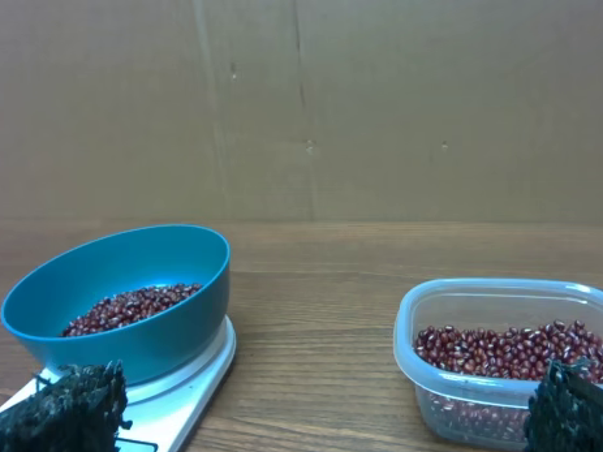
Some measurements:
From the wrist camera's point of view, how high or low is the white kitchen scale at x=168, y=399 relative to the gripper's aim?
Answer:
Down by 7 inches
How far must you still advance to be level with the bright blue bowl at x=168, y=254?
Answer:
11 inches
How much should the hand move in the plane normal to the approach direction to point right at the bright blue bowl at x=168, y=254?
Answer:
Left by 6 inches; down by 5 inches
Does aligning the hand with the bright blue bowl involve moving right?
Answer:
No
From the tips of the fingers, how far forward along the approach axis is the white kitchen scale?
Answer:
6 inches
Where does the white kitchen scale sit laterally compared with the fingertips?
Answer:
Left by 5 inches
